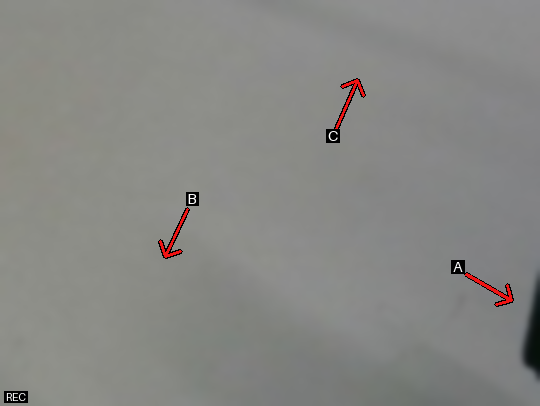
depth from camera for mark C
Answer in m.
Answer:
0.187 m
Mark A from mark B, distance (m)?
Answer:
0.084 m
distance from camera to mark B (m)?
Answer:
0.157 m
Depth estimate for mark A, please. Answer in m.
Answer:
0.139 m
